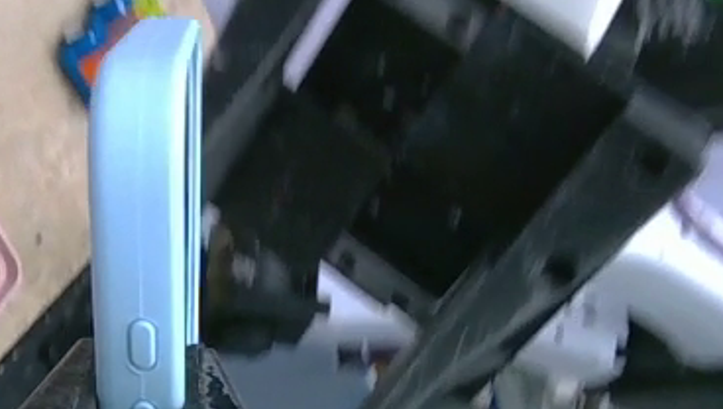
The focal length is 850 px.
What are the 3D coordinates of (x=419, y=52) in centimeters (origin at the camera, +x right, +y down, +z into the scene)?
(1.4, -4.1, 23.7)

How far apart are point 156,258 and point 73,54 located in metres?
0.49

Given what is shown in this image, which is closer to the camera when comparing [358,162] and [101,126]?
[101,126]

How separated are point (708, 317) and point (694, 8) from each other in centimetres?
25.5

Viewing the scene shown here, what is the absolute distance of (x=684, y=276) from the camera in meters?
0.46

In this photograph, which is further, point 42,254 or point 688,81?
point 42,254

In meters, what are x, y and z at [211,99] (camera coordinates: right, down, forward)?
(-0.039, -0.027, 0.216)

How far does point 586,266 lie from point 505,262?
0.73 inches

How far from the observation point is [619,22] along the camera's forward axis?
0.939 feet

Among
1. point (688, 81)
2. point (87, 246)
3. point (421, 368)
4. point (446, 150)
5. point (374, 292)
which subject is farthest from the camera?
point (87, 246)

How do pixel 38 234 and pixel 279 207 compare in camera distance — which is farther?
pixel 38 234

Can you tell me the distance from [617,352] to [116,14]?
39.5cm

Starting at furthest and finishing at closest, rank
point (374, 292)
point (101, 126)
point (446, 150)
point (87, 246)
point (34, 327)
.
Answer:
point (87, 246) → point (34, 327) → point (374, 292) → point (446, 150) → point (101, 126)

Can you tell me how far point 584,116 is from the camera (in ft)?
0.75

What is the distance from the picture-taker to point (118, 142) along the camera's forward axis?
93 mm

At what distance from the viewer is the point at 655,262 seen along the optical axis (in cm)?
44.8

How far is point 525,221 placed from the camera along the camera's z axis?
9.43 inches

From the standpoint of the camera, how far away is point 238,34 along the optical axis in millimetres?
217

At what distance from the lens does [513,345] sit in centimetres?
21.9

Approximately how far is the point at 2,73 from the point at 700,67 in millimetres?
398

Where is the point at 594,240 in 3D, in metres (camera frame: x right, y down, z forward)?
(0.053, 0.009, 0.215)

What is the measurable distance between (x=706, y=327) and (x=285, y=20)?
0.37 metres

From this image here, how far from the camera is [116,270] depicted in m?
0.10
